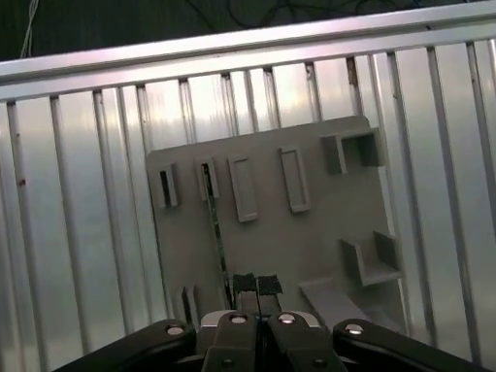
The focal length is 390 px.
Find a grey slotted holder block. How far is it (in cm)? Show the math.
Position in the image: (286, 211)
Edge pixels: (159, 248), (385, 218)
Size in the image = √((385 - 159)² + (248 - 218)²) = 228 px
Physical size ≈ 20.8 cm
Depth = focal length · physical size / size in the image = 390 · 20.8 / 228 = 35.6 cm
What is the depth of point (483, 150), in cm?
36.7
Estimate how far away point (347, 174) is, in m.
0.353
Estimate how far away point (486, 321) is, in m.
0.359
